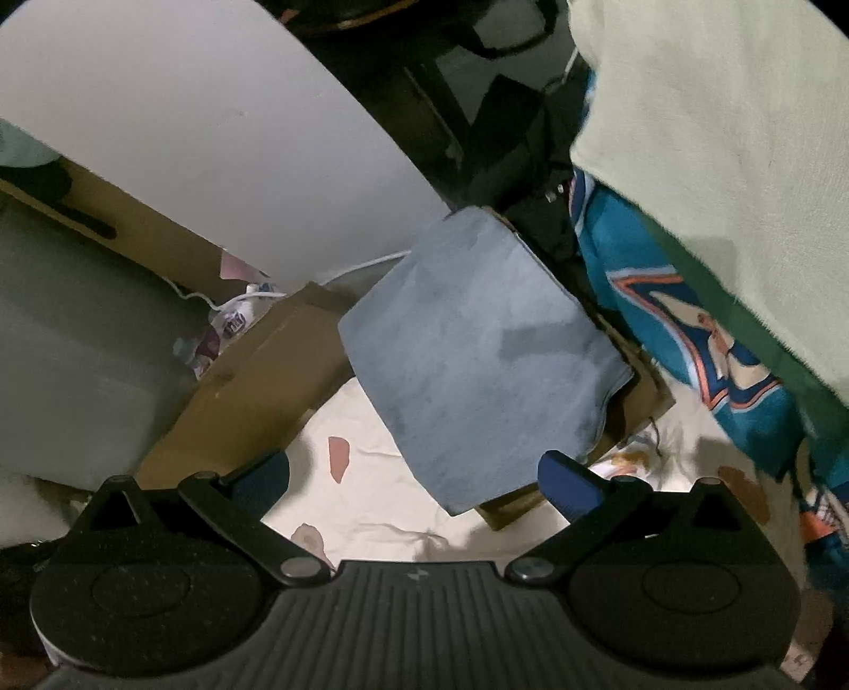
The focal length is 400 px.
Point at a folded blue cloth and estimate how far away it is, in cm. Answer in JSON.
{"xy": [478, 351], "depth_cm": 42.6}
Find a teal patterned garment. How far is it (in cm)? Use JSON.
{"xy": [664, 298], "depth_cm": 28.1}
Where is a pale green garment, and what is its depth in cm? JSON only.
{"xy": [717, 133], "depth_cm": 11.9}
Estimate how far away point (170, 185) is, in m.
0.33
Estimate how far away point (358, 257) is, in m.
0.54
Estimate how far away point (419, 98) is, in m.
0.58
